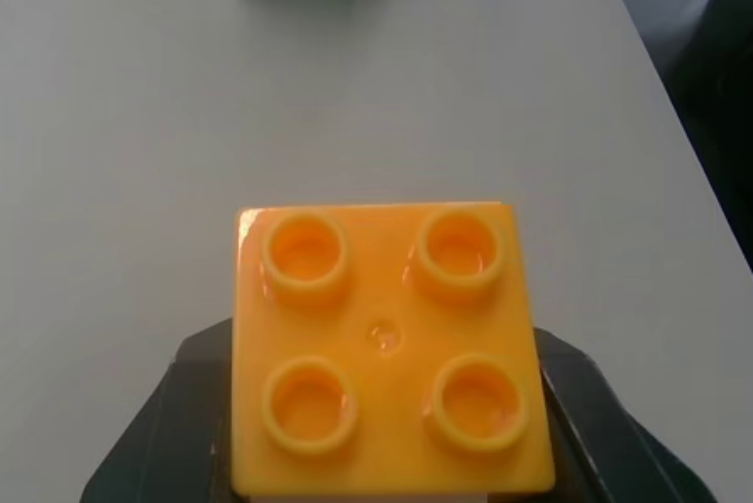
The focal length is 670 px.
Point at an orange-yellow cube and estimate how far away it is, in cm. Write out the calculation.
Pixel: (388, 370)
Opposite edges: (233, 352), (533, 347)
Apparent span = √((533 - 233)² + (352 - 347)²) = 300 px
True span ≈ 3.3 cm
Depth = focal length · true span / apparent span = 670 · 3.3 / 300 = 7.4 cm
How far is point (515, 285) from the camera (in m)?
0.076
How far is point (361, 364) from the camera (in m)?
0.072
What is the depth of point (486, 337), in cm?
7.4
